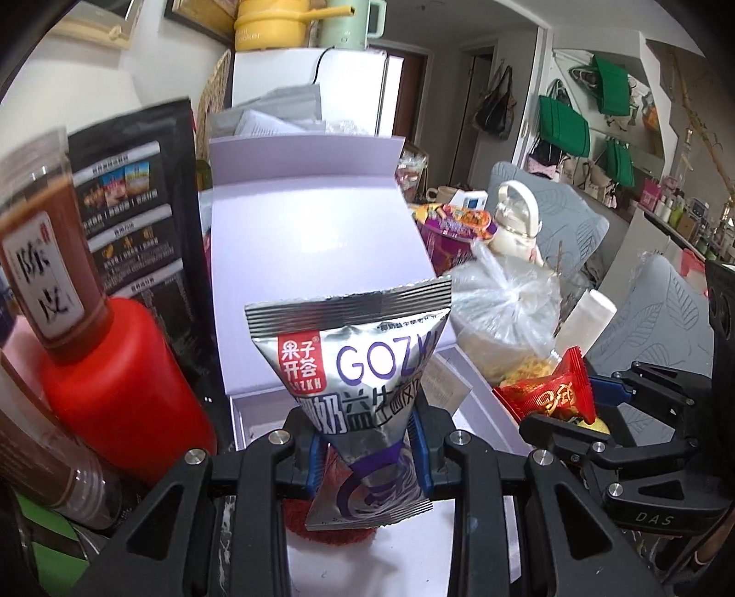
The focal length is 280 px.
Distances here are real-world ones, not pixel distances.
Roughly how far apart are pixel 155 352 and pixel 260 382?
0.310 feet

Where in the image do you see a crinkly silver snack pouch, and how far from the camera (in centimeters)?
(354, 368), 7.8 centimeters

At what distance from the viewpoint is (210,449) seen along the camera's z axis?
0.194 metres

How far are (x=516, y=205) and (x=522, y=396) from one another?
0.360 metres

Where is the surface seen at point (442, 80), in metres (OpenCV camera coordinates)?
(0.890, -2.681, 2.382)

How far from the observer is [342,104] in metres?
0.674

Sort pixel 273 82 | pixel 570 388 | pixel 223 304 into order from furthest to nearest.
pixel 273 82 → pixel 223 304 → pixel 570 388

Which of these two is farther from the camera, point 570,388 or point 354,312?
point 570,388

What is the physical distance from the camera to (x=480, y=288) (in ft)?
0.935

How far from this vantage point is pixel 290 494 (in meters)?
0.067

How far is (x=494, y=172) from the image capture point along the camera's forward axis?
0.726 meters

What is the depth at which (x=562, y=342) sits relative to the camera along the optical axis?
31.2 centimetres

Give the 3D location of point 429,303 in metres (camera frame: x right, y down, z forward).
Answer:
(0.020, -0.002, 0.090)

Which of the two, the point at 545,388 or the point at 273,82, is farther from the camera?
the point at 273,82

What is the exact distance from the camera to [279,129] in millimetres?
333

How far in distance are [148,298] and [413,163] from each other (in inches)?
25.61

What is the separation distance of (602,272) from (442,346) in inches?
76.59

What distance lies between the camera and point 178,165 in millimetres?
164
